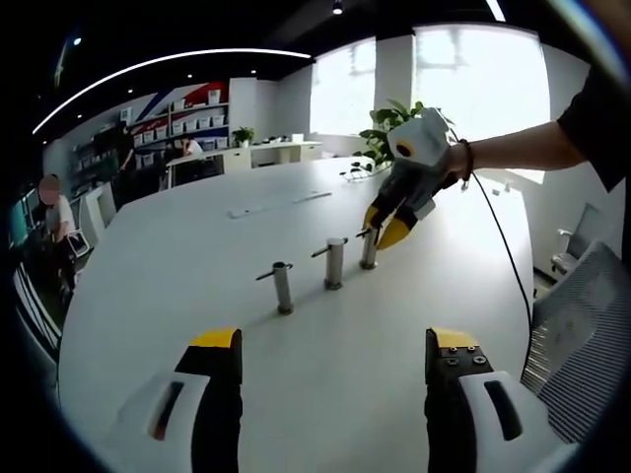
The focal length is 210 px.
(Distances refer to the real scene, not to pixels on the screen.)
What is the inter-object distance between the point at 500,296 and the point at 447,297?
0.349ft

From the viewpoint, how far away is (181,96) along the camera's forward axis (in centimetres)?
327.5

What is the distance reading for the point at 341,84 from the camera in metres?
3.146

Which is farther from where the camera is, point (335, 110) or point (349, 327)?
point (335, 110)

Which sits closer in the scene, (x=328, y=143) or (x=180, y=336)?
(x=180, y=336)

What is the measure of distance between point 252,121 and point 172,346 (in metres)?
5.840

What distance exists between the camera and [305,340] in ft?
0.634

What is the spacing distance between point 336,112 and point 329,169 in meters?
3.316

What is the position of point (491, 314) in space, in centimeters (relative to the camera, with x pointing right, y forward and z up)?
(22.2, 20.8, -10.2)

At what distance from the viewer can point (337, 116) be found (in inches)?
138.33

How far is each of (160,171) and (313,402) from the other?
5.031 metres

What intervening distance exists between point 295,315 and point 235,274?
118mm

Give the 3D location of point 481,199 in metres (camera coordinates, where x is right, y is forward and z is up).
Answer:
(0.676, 0.734, 0.179)

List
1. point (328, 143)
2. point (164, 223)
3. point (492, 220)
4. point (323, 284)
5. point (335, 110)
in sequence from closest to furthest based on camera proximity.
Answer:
point (323, 284), point (164, 223), point (492, 220), point (335, 110), point (328, 143)

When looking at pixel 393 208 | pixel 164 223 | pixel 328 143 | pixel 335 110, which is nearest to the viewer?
pixel 393 208

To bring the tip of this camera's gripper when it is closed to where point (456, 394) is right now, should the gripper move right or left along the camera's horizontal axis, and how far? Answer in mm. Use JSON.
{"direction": "right", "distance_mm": 41}

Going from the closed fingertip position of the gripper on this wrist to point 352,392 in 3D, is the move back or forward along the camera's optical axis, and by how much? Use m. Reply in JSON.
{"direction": "forward", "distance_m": 0.028}

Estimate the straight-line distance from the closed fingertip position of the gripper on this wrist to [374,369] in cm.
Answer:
8.7

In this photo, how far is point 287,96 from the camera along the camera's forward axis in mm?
4462

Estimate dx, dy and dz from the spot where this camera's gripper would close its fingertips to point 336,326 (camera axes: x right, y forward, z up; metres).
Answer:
(0.005, 0.095, -0.034)

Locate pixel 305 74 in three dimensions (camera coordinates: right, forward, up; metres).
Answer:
(-0.564, 3.749, 3.891)

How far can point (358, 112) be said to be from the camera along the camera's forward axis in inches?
122.29

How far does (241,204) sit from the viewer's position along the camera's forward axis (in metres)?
0.530

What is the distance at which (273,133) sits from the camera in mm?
5176

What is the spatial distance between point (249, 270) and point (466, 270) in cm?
35.0

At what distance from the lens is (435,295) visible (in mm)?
250

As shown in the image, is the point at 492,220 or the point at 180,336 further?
the point at 492,220
